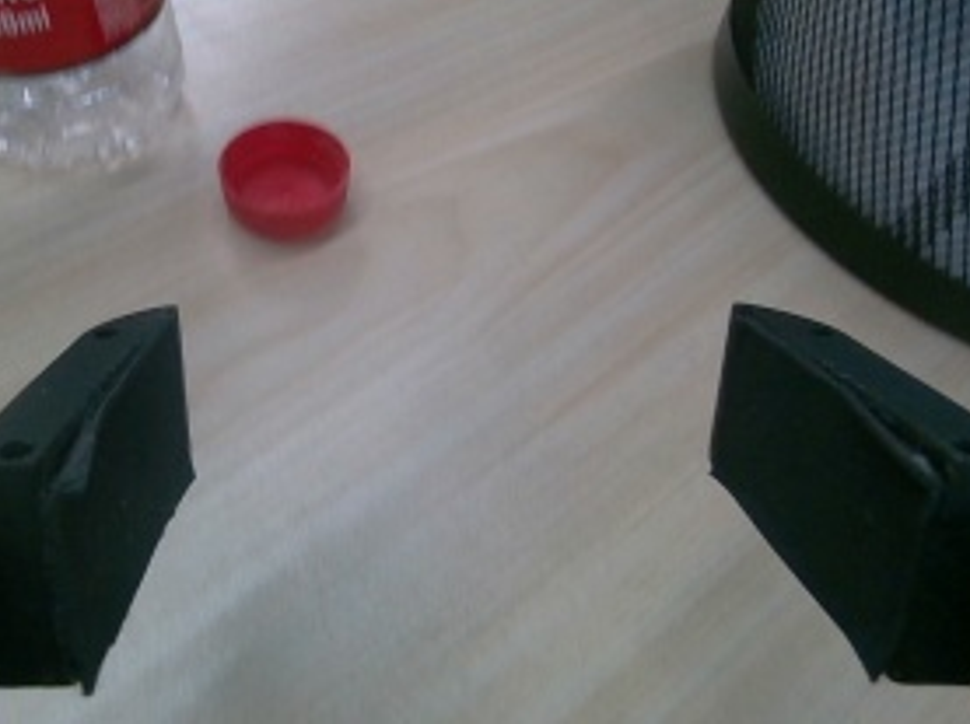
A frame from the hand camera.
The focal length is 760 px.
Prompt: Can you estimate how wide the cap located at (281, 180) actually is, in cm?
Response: Around 3.2 centimetres.

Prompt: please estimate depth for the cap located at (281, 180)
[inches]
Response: Around 7.9 inches.

